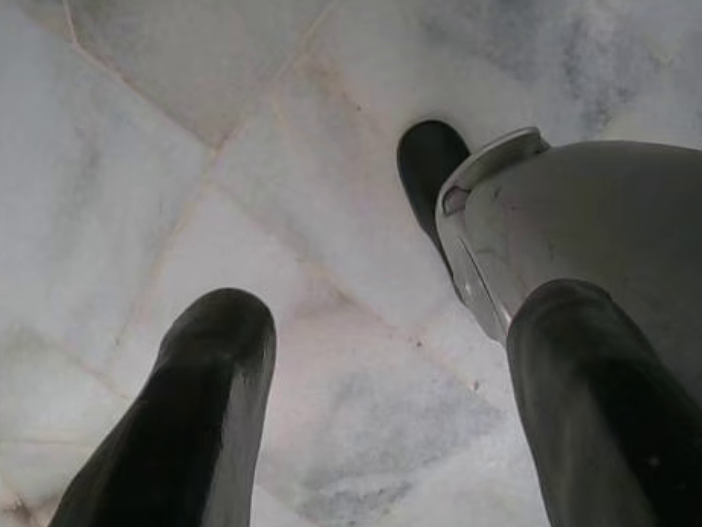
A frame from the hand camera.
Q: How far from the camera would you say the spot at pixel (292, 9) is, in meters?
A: Close to 0.568 meters.
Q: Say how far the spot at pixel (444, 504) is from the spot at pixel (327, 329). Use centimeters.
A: It comes to 23.4 centimeters.
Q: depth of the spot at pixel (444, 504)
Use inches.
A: The depth is 25.8 inches.
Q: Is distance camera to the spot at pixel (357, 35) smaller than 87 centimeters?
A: yes
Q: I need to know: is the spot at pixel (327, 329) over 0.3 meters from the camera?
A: yes
